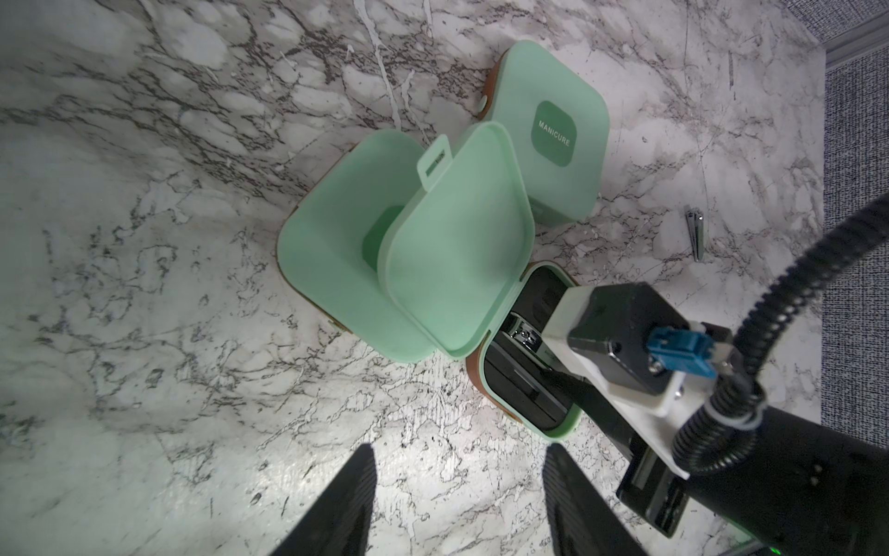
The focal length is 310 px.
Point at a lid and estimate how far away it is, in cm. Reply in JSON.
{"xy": [458, 242], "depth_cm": 16.3}
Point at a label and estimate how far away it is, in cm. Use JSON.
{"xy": [554, 132], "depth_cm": 22.8}
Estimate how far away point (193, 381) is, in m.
0.16
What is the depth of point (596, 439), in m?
0.28
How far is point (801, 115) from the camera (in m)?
0.47
